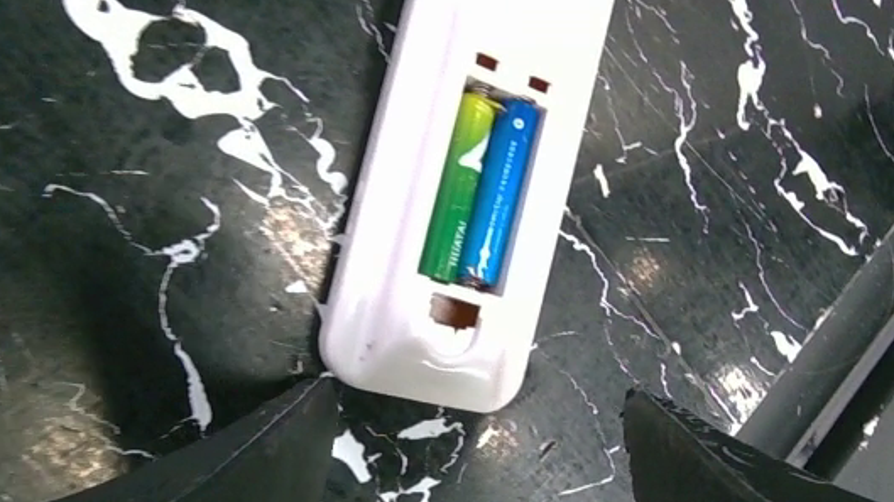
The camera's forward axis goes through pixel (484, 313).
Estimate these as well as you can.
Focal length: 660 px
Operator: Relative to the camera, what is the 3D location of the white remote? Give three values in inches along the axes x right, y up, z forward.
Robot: (0.1, 2.0, 5.8)
